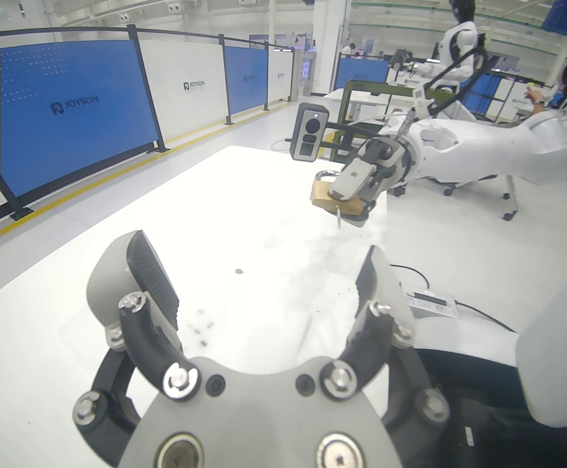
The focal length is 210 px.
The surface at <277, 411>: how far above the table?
About 8.4 in

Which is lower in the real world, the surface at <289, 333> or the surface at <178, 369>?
The surface at <289, 333>

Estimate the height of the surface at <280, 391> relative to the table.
About 8.4 in

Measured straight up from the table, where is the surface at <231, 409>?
About 8.4 in

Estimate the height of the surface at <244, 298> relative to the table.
About 0.0 in

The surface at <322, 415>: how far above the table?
About 8.5 in

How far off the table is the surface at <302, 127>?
About 8.5 in

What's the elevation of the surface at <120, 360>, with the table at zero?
About 7.8 in

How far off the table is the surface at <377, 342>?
About 8.3 in

